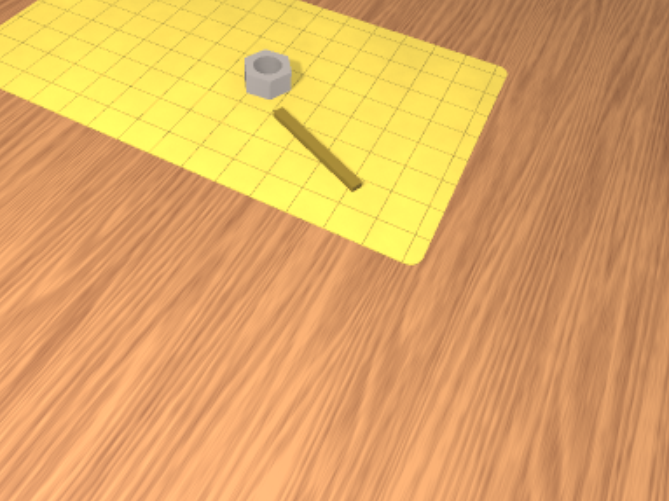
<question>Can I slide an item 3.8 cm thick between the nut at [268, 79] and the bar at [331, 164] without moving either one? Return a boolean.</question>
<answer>False</answer>
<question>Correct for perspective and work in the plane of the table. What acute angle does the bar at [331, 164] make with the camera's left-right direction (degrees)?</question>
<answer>51</answer>
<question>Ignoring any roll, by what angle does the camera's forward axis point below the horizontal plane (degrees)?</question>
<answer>54</answer>
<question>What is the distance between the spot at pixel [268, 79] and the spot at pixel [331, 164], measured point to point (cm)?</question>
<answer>9.8</answer>
